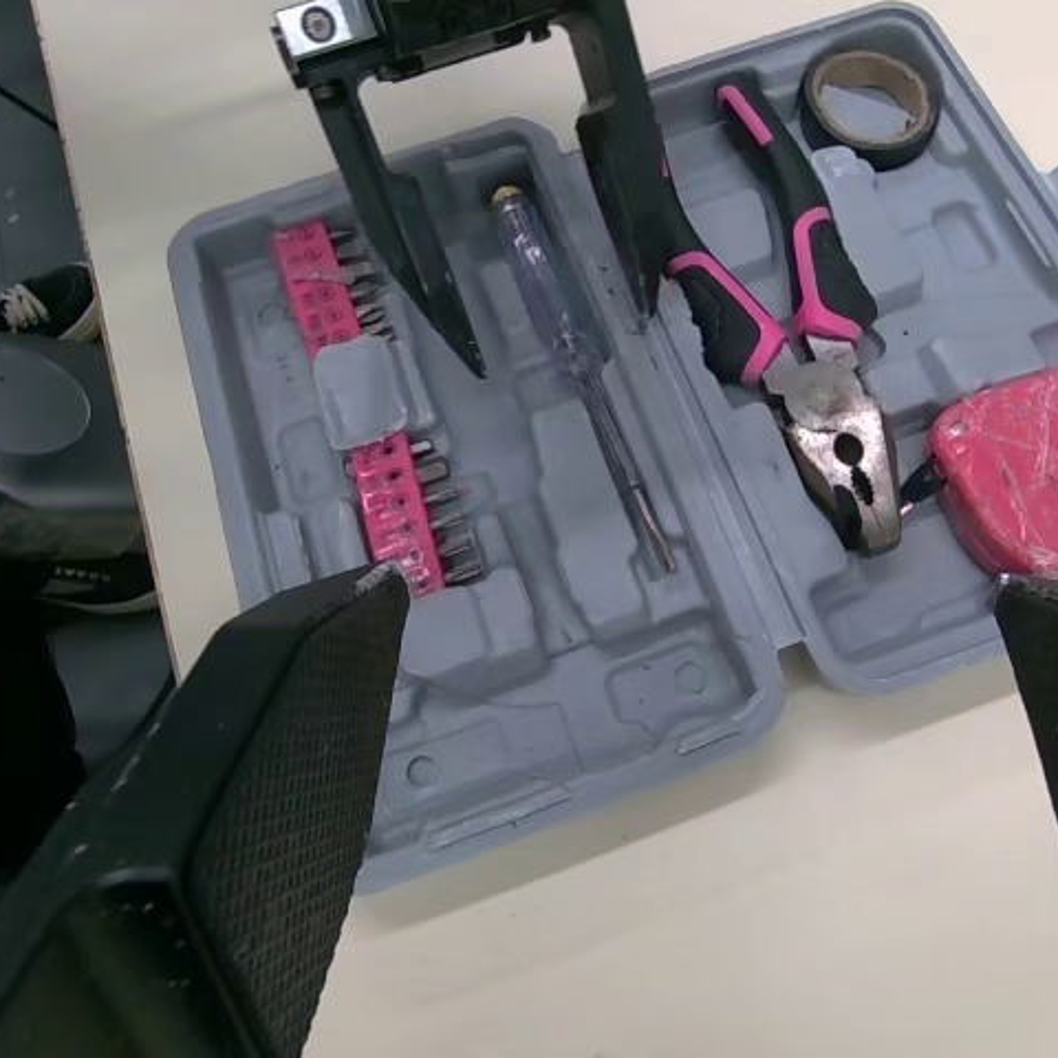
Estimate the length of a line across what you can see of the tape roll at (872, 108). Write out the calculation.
Actual size ≈ 4.1 cm
Edges: (805, 85), (934, 130)
Apparent size = √((934 − 805)² + (130 − 85)²) = 137 px
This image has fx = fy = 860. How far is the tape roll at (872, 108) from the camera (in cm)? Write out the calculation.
Depth = focal length × actual size / apparent size = 860 × 4.1 / 137 = 25.7 cm
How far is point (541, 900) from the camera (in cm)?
20.6
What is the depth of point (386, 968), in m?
0.201
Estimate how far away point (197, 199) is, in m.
0.277
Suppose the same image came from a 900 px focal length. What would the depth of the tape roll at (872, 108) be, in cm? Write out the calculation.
Depth = focal length × actual size / apparent size = 900 × 4.1 / 137 = 26.9 cm
